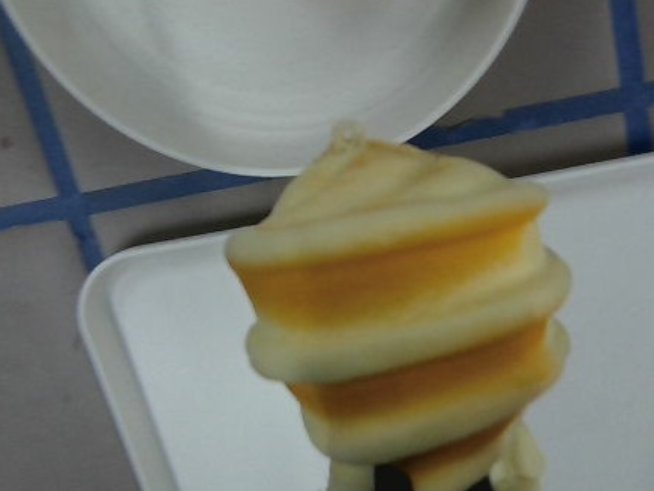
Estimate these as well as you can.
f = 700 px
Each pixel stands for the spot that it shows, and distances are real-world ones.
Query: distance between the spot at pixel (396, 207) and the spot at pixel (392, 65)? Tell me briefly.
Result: About 17 centimetres, straight-line.
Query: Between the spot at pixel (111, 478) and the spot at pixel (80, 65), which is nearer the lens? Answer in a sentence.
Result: The spot at pixel (80, 65) is nearer the lens.
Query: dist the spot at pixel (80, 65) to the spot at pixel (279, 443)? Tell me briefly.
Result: Approximately 19 centimetres.
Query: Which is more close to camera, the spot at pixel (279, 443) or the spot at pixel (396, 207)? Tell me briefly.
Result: Looks like the spot at pixel (396, 207).
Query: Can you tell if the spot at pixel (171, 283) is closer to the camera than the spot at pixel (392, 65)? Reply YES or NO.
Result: NO.
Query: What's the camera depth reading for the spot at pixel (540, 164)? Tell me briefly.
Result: Maybe 28 centimetres.
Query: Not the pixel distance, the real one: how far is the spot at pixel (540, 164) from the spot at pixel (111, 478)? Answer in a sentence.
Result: The distance is about 26 centimetres.
